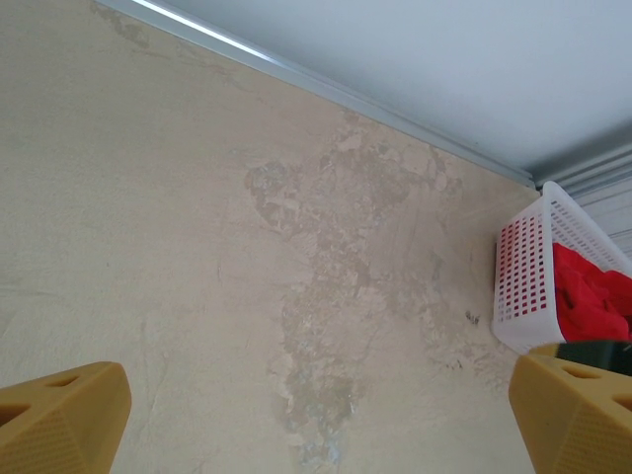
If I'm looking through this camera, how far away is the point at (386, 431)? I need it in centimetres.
about 38.6cm
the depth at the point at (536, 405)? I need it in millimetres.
about 84mm
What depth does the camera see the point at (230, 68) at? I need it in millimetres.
about 419mm
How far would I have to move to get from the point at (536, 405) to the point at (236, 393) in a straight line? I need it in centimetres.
about 27.1cm
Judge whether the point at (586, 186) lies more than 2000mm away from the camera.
no
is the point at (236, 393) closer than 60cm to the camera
yes
